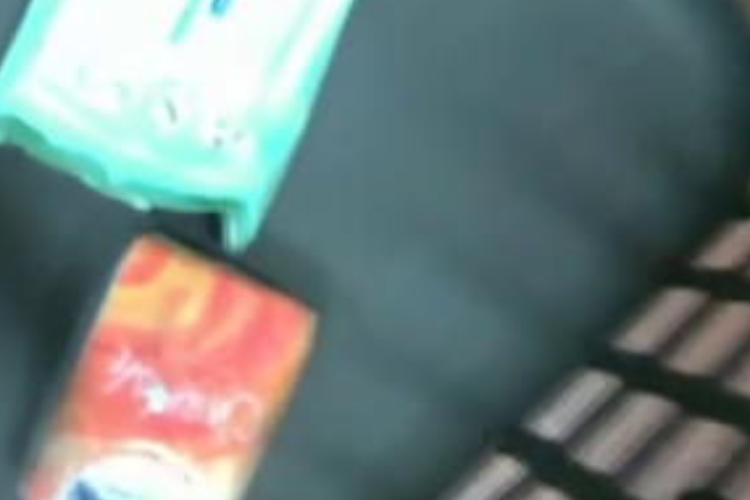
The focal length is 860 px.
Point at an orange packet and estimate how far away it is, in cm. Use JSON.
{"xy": [196, 351], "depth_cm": 24.3}
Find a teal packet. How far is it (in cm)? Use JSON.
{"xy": [161, 69], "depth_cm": 23.4}
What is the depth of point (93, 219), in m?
0.246
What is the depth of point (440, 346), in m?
0.267
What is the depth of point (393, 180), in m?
0.264
